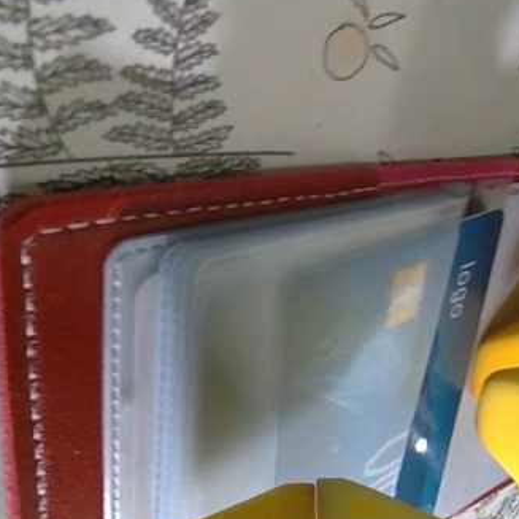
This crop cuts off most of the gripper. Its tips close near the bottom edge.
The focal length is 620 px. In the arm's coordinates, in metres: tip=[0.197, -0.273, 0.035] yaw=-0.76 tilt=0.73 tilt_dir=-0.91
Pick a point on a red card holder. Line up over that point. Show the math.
Red card holder: pixel (64, 380)
Spot straight below the gripper: (274, 472)
Gap right in the picture ≈ -0.025 m
Gap up in the picture ≈ 0.028 m
Picture right, in the arm's axes = (cos(yaw), sin(yaw)) = (cos(-0.76), sin(-0.76)) = (0.725, -0.689)
Picture up, in the arm's axes = (-sin(yaw), cos(yaw)) = (0.689, 0.725)
Move = gap right * picture right + gap up * picture up = -0.025 * (0.725, -0.689) + 0.028 * (0.689, 0.725) = (0.001, 0.038) m
New position = tip + move = (0.197, -0.273) + (0.001, 0.038) = (0.198, -0.235) m
Length of the move = sqrt(0.001^2 + 0.038^2) = 0.038 m
Lined up before moving (within 0.02 m)? 0.038 >= 0.02, so no
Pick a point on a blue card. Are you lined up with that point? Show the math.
Blue card: pixel (451, 364)
Spot straight below the gripper: (274, 472)
Gap right in the picture ≈ 0.050 m
Gap up in the picture ≈ -0.006 m (measured in the arm's xy plane; from this camera angle, the point appears above the landing spot)
Picture right, in the arm's axes = (cos(yaw), sin(yaw)) = (cos(-0.76), sin(-0.76)) = (0.725, -0.689)
Picture up, in the arm's axes = (-sin(yaw), cos(yaw)) = (0.689, 0.725)
Move = gap right * picture right + gap up * picture up = 0.050 * (0.725, -0.689) + (-0.006) * (0.689, 0.725) = (0.032, -0.039) m
New position = tip + move = (0.197, -0.273) + (0.032, -0.039) = (0.229, -0.312) m
Length of the move = sqrt(0.032^2 + (-0.039)^2) = 0.050 m
Lined up (within 0.02 m)? 0.050 >= 0.02, so no
